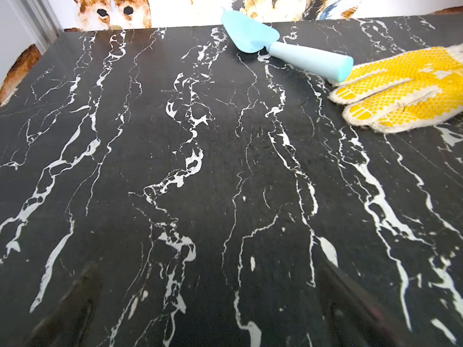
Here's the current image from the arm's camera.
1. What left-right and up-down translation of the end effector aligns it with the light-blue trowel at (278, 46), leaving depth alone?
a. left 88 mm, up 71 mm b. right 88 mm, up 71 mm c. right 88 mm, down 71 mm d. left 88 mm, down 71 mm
b
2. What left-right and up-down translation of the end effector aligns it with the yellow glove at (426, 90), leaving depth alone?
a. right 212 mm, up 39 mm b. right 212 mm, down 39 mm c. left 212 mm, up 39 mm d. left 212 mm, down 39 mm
a
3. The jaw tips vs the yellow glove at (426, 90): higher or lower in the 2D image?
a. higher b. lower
b
